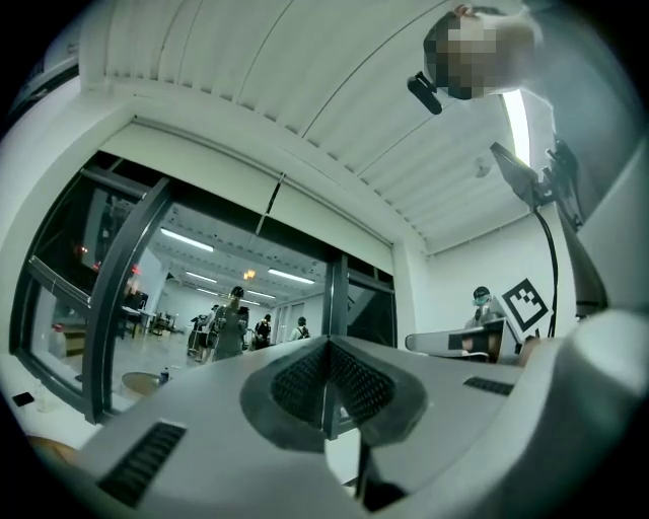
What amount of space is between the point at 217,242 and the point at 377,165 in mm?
3335

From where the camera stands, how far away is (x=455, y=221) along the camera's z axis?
76.25 inches

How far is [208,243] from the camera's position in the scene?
2616 mm

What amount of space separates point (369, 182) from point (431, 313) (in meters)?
1.990

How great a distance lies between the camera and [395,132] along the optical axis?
108.0cm

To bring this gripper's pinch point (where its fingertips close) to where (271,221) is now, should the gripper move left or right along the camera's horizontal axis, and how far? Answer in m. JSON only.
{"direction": "left", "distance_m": 0.524}

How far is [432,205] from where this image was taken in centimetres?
176.4

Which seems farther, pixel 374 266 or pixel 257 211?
pixel 374 266

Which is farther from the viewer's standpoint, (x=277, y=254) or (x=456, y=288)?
(x=277, y=254)

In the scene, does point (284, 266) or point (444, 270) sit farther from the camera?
point (284, 266)

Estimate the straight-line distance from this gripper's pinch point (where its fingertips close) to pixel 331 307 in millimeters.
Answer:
1338

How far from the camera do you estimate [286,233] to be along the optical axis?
146.6cm

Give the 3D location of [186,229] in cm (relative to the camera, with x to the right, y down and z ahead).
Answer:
(-299.0, -70.1, 259.5)

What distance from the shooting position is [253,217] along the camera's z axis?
1.292 metres

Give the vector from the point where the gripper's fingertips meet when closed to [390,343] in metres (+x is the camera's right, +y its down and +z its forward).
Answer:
(0.780, 0.919, 1.516)

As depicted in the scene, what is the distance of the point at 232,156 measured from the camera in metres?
1.055

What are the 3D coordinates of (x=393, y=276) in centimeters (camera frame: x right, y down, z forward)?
(92.4, 19.1, 194.7)

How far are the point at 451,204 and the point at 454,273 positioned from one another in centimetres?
116.5

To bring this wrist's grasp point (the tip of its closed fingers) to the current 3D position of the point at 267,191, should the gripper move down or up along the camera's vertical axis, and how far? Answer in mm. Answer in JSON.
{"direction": "up", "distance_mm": 652}

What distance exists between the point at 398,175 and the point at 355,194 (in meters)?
0.555

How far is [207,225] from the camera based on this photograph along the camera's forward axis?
252.0cm

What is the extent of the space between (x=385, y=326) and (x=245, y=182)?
2.121m

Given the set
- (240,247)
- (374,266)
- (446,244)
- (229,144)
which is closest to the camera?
(229,144)

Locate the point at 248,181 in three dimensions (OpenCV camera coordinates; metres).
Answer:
(-0.623, -0.658, 1.097)

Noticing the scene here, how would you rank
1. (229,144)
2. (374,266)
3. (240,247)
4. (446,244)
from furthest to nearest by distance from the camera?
(240,247) > (446,244) > (374,266) > (229,144)

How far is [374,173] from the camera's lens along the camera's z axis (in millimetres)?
1519

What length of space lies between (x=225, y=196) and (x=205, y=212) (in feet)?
1.031
